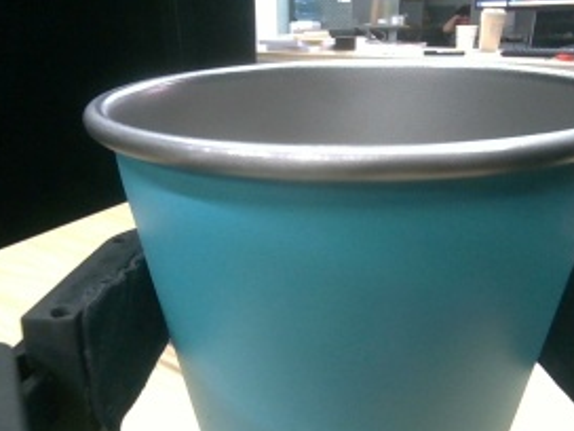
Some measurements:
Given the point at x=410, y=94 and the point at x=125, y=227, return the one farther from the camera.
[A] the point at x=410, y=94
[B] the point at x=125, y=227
[B]
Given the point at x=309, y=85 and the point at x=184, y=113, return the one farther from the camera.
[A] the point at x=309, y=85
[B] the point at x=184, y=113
[A]
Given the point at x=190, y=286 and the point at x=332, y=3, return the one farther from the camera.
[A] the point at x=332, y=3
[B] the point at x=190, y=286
[A]
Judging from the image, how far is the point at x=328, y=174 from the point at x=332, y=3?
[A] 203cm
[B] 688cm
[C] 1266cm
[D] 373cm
[D]
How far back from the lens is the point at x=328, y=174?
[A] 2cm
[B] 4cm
[B]
